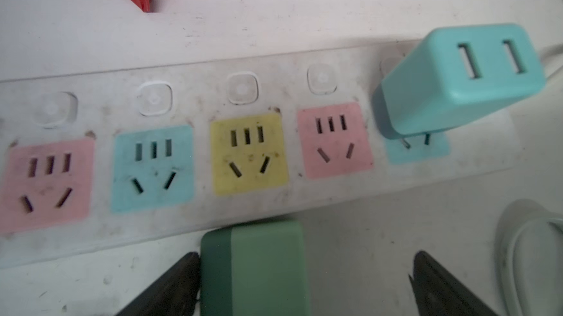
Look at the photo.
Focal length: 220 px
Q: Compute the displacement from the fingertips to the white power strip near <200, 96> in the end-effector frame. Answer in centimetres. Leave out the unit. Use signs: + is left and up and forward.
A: [5.2, 5.7, 4.4]
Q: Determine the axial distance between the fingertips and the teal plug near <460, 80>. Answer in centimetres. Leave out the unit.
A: 0.5
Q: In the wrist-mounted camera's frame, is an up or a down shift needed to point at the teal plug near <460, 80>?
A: up
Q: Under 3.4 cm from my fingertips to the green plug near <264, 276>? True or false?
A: true
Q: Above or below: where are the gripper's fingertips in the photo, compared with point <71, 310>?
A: above
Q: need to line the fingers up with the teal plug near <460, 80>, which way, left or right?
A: right
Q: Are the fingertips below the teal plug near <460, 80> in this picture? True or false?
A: true
